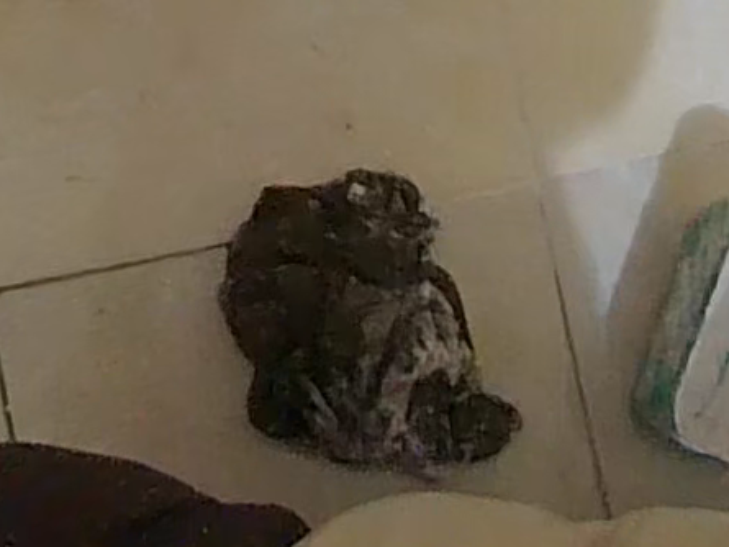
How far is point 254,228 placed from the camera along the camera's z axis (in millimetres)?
672

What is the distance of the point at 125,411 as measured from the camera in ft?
2.17

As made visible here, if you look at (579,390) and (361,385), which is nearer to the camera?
(361,385)

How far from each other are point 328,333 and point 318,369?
0.03m

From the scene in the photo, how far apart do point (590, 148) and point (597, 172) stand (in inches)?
0.76

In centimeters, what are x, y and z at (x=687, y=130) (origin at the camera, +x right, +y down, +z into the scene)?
(24.9, -11.1, 74.7)

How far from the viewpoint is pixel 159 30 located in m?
0.69

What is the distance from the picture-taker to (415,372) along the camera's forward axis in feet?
2.13

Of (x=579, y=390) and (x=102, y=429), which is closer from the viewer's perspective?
(x=102, y=429)

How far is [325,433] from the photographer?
65.3cm

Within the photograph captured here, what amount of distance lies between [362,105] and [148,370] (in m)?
0.25

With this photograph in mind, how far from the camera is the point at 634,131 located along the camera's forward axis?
73.7cm

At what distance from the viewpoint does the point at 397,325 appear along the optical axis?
65.1 cm

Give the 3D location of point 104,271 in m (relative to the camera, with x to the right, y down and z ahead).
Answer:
(-0.188, -0.002, 0.684)

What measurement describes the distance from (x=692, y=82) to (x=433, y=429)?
337mm

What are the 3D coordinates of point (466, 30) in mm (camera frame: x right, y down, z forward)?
(76, -182, 718)

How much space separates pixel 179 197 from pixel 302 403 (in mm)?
178

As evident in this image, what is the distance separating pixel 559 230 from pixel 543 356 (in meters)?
0.10

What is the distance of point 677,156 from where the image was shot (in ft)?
2.45

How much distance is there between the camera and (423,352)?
2.137ft
